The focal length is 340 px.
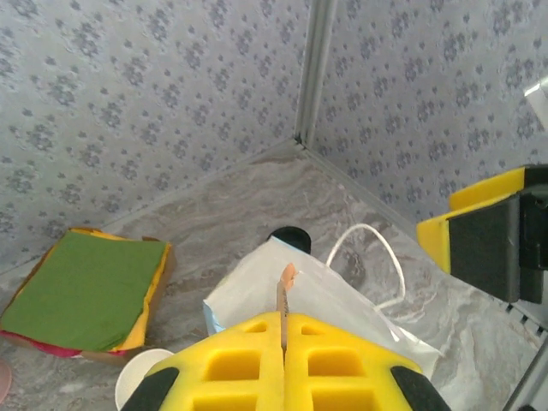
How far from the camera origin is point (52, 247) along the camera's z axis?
606mm

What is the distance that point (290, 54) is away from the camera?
0.789m

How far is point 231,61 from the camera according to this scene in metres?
0.695

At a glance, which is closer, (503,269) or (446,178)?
(503,269)

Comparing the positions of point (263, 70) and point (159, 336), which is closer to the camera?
point (159, 336)

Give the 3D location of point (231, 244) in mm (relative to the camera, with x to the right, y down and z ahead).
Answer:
(-97, 80, 702)

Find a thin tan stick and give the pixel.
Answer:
(285,287)

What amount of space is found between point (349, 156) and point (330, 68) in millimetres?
229

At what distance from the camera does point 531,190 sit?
0.590ft

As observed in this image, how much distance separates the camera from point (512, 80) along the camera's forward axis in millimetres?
540

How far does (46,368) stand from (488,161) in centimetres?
83.8

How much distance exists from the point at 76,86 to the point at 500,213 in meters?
0.599

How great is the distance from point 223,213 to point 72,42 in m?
0.414

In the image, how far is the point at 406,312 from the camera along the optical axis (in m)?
0.625

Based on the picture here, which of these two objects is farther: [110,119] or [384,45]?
[384,45]

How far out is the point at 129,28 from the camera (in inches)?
20.96

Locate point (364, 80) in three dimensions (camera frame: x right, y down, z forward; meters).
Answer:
(0.196, -0.287, 0.762)

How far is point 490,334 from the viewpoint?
0.607 metres
